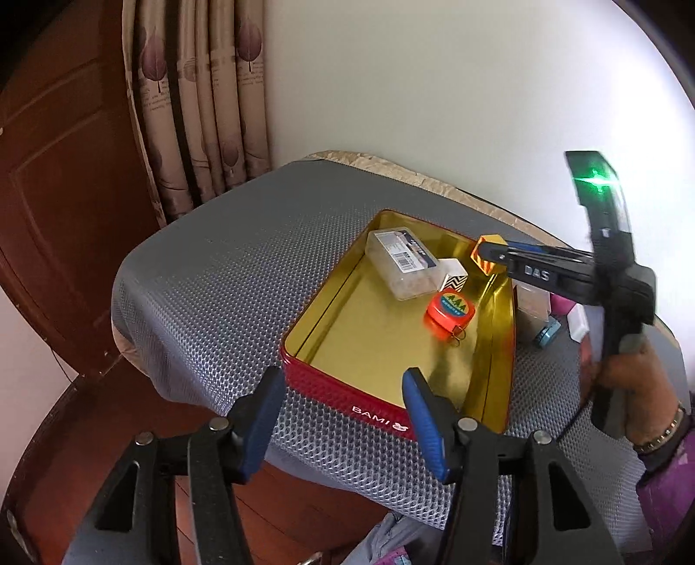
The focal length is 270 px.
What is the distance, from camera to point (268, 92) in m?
0.64

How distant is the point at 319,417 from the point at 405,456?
8.1 centimetres

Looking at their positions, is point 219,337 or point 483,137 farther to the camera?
point 483,137

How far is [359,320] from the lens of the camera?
28.5 centimetres

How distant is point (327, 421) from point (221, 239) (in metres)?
0.31

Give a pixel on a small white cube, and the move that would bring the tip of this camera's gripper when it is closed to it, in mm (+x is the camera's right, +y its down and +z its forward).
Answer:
[453,273], offset (133, -67, 167)

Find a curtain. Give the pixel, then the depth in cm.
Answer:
(195, 108), 51.9 cm

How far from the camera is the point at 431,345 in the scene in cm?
27.0

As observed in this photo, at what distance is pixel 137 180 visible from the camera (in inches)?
21.15

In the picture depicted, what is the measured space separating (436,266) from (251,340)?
0.720 feet

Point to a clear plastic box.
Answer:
(401, 263)

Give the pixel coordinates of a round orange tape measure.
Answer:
(449,311)

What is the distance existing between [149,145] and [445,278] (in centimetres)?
77.8

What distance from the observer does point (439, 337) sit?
27.7 cm

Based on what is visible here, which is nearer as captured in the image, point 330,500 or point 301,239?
point 301,239

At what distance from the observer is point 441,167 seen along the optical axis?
0.55 metres

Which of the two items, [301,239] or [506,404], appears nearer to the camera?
[506,404]

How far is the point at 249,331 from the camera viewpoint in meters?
0.27

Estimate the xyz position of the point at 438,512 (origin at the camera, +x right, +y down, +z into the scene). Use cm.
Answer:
(8.0, 17.6, 15.9)

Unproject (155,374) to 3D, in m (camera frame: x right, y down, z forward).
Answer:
(-0.362, 0.145, 0.414)

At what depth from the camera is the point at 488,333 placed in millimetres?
260
